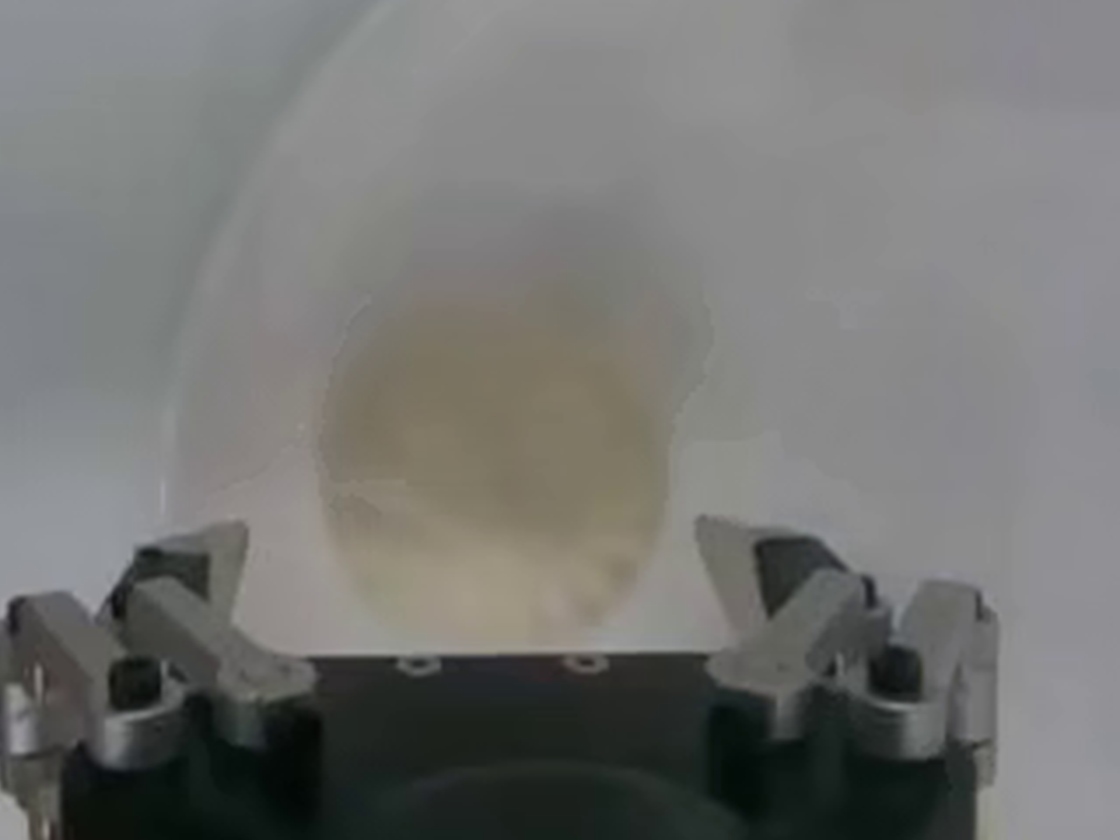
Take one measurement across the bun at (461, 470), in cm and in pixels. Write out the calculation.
Physical span ≈ 8.1 cm
Opposite edges: (320, 470), (670, 470)
Span in pixels = 670 - 320 = 350 px
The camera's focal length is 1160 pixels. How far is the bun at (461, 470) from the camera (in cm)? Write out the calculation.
Distance = focal length · physical span / span in pixels = 1160 · 8.1 / 350 = 26.8 cm
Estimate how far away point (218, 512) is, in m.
0.259
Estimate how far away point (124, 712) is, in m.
0.146
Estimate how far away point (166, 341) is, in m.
0.269
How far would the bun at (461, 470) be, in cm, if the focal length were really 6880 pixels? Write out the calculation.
Distance = focal length · physical span / span in pixels = 6880 · 8.1 / 350 = 159.2 cm
